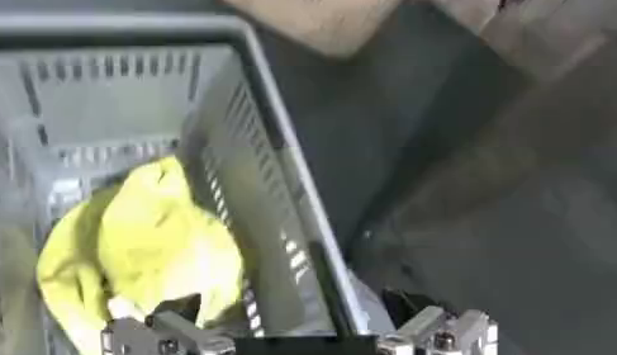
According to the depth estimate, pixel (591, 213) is 13.9 inches from the camera.
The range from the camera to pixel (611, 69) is 12.2 inches.
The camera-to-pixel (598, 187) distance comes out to 13.3 inches.
